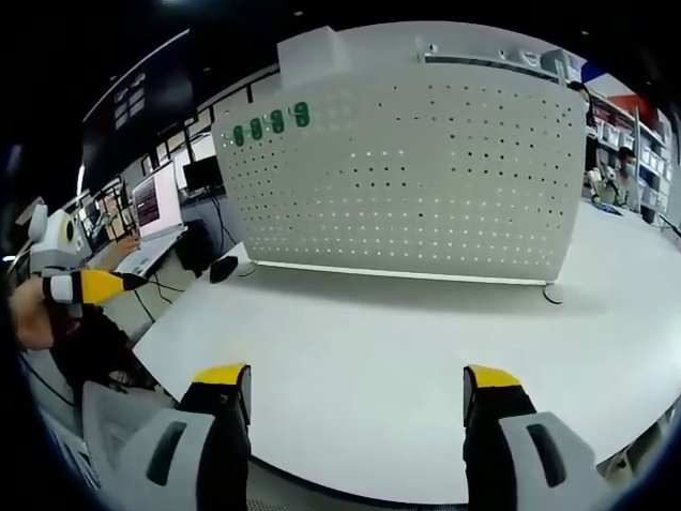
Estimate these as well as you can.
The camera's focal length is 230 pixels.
Please give distance of the point at [539, 298] from the point at [417, 378].
a: 98.5 cm
b: 15.0 cm
c: 52.6 cm
d: 28.1 cm
d
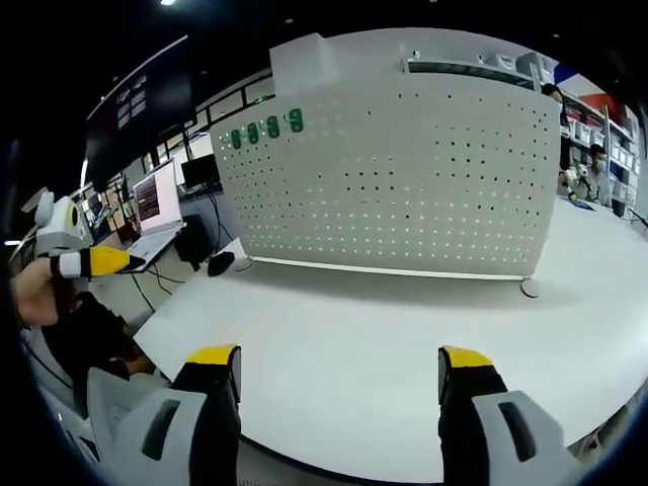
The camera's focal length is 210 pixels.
Please give distance of the point at [460, 207] from the point at [470, 219].
a: 5.9 cm
b: 11.6 cm
c: 3.0 cm
d: 1.5 cm
c
